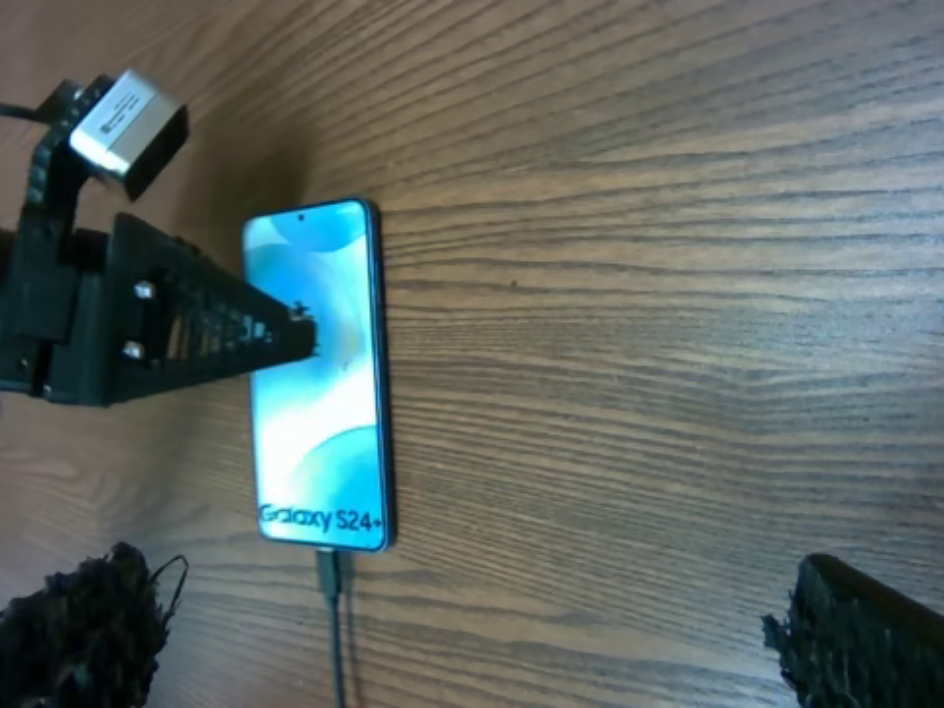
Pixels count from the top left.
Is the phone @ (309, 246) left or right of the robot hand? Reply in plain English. Horizontally, the phone is offset from the gripper to the left.
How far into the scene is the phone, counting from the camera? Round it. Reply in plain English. Measured from the camera, the phone is 30 centimeters away.
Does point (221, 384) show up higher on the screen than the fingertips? Yes.
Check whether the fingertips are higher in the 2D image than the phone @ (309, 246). No.
